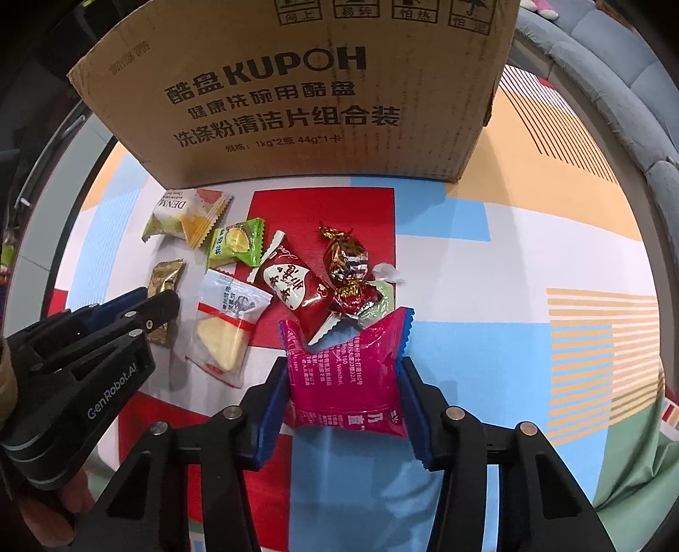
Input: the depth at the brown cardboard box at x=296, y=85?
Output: approx. 91 mm
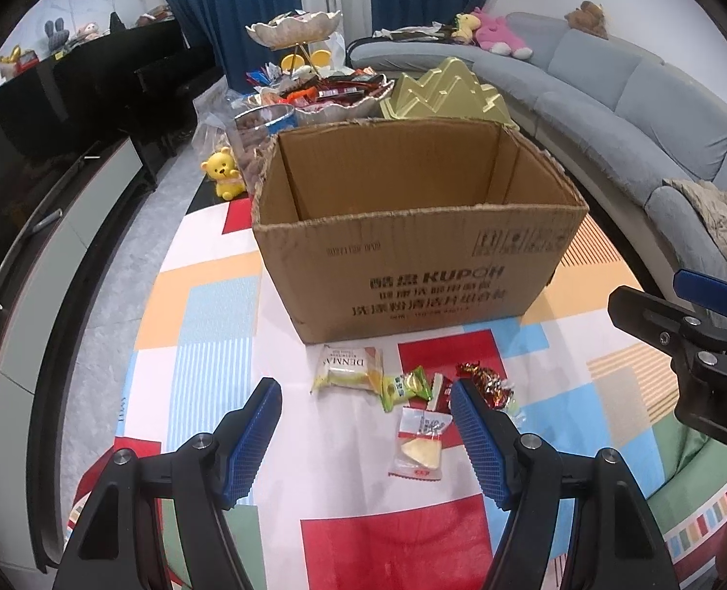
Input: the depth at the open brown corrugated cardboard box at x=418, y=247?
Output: approx. 181 mm
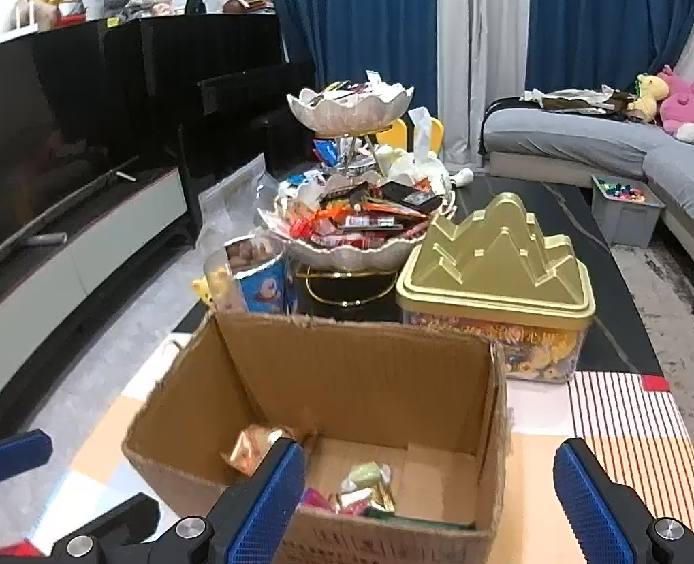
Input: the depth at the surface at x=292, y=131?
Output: approx. 2311 mm
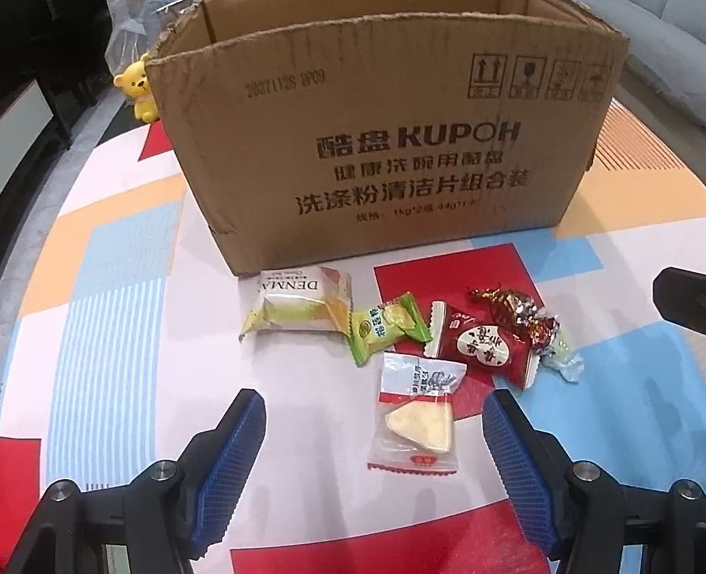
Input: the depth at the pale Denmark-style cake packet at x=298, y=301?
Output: approx. 196 mm
